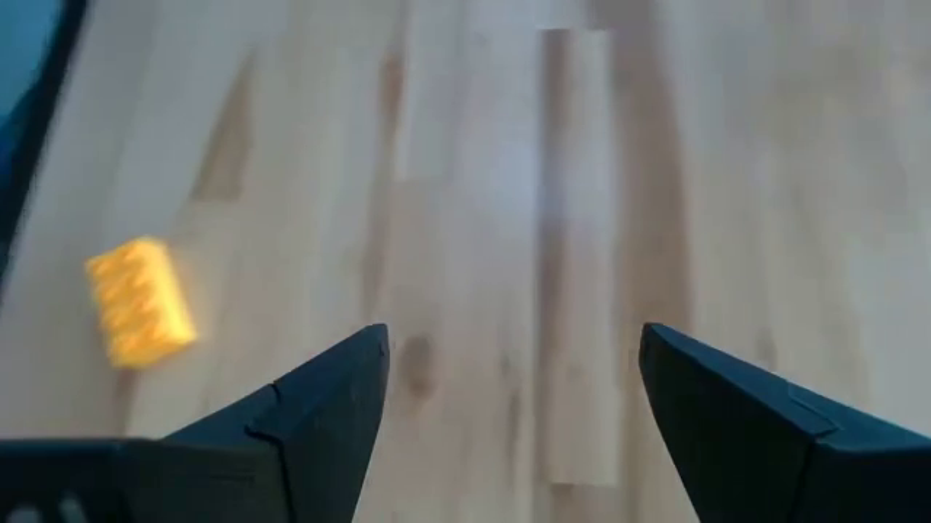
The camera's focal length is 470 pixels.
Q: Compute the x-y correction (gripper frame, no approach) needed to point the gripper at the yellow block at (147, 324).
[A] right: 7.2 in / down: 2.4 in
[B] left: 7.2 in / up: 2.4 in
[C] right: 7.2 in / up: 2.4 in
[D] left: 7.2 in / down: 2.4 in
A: [D]
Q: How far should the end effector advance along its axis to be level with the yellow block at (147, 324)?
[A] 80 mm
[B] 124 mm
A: [B]
